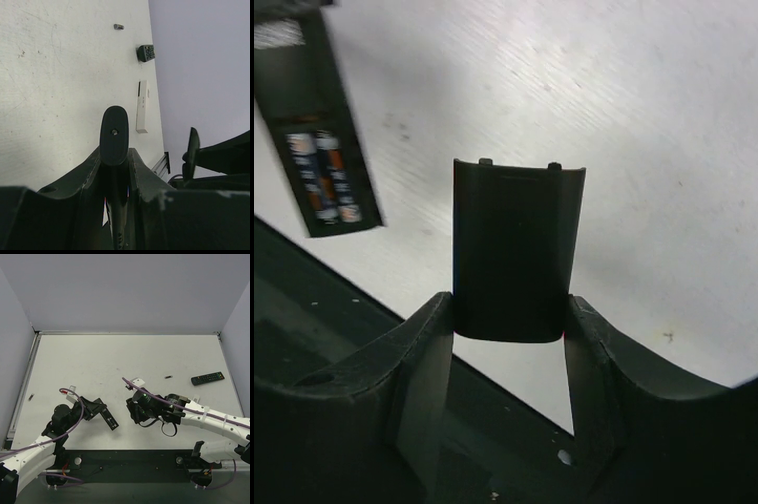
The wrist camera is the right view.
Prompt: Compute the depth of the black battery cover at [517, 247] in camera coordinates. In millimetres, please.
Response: It's about 129 millimetres away.

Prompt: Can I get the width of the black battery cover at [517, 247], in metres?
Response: 0.039 metres, roughly.

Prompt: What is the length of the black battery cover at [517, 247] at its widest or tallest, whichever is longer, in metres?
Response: Best guess, 0.058 metres.

